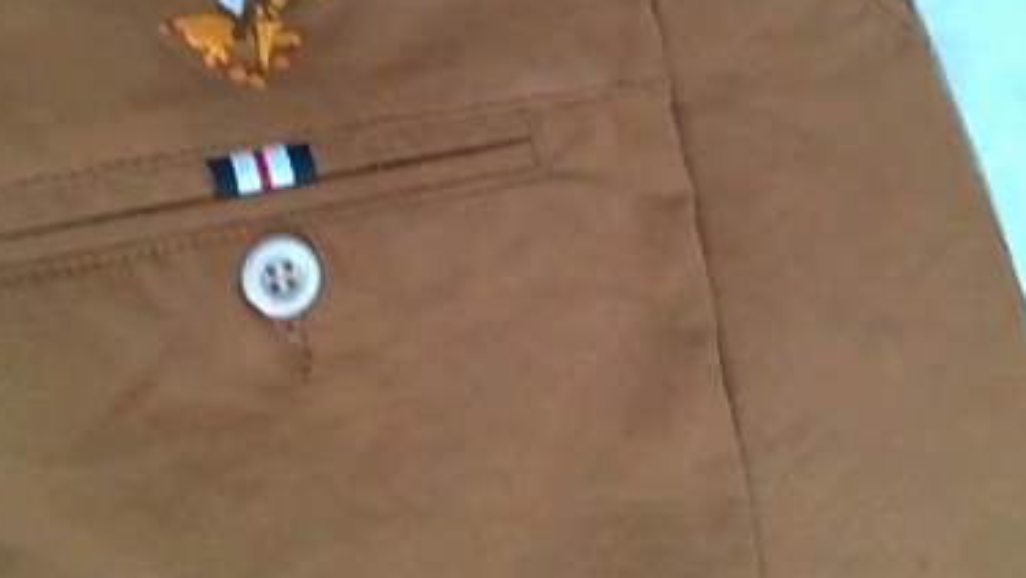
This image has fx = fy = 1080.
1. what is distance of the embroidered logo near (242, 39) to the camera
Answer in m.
0.197
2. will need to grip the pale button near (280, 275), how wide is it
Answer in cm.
1.5
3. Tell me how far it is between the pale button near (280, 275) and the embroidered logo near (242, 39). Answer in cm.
4.4
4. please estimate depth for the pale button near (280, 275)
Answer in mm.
198
